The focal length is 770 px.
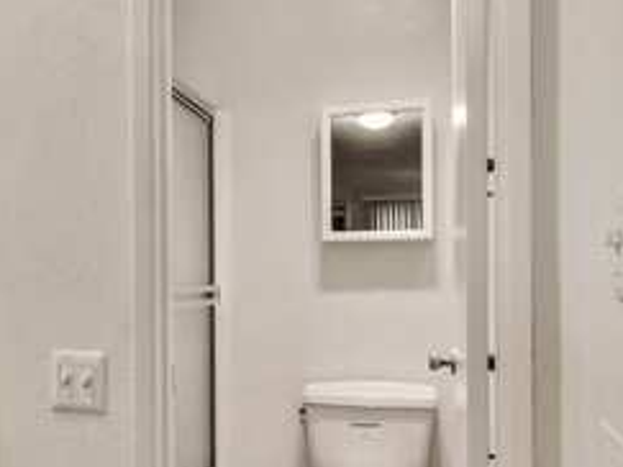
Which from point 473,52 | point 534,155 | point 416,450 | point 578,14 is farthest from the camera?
point 416,450

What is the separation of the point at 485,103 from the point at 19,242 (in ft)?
3.07

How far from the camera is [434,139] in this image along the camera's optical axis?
3.01 metres

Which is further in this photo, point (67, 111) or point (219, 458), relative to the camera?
point (219, 458)

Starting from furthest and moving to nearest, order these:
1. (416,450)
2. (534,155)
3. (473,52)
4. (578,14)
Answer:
1. (416,450)
2. (473,52)
3. (534,155)
4. (578,14)

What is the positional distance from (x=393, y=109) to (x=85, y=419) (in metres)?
1.91

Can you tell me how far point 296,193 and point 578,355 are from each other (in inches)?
80.8

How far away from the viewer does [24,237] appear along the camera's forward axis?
1.48m

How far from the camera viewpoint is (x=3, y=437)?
4.75 feet

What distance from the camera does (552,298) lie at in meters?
1.25

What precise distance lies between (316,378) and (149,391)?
161 cm

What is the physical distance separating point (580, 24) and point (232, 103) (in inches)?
84.7

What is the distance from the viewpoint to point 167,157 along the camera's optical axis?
5.00 feet

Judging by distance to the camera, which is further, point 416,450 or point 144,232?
point 416,450

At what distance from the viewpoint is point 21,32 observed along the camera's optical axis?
1.52m

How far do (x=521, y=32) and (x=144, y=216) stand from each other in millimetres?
681

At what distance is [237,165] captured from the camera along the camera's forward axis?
10.1ft

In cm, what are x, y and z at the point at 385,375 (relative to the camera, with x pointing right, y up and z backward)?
(25, -54, -297)

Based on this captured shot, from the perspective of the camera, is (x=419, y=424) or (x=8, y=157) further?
(x=419, y=424)

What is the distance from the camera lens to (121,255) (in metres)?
1.45

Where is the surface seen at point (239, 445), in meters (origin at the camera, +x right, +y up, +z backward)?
(-0.28, -0.83, -2.97)

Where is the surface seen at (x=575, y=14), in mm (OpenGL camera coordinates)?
(308, 266, -1115)

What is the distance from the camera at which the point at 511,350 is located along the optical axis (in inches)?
51.8
